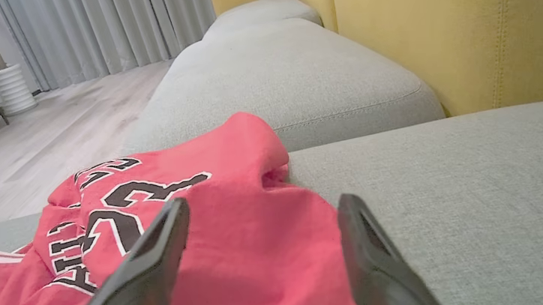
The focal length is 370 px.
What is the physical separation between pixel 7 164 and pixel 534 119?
2174 mm

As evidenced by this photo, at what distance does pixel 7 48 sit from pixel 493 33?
396.6 cm

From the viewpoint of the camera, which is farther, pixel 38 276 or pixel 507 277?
pixel 38 276

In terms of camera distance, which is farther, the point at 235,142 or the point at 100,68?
the point at 100,68

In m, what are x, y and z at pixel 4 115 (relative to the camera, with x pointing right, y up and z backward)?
(-2.009, 0.284, -2.705)

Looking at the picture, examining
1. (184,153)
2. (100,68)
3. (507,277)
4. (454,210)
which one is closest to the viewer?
(507,277)

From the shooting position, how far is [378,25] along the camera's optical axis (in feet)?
3.052

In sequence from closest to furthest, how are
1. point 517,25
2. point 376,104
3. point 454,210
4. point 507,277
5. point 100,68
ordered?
point 507,277
point 454,210
point 517,25
point 376,104
point 100,68

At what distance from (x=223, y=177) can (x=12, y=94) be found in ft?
11.066

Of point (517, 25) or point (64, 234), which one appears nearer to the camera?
point (64, 234)

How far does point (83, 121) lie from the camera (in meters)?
2.237

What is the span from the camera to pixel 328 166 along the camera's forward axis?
34.9 cm

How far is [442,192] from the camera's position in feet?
0.894

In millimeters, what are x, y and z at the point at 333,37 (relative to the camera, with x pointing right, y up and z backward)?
(161, 301, -996)

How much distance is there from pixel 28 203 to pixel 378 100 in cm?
135.2

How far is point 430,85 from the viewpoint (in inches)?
26.22

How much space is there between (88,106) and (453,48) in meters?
2.510

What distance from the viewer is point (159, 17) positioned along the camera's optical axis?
11.256 ft

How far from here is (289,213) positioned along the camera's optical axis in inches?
8.29

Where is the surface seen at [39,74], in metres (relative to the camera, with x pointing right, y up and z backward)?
(-2.259, 0.760, -3.552)

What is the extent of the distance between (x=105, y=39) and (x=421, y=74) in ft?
11.289

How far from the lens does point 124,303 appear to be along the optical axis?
70mm

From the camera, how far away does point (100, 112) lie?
2.319 meters
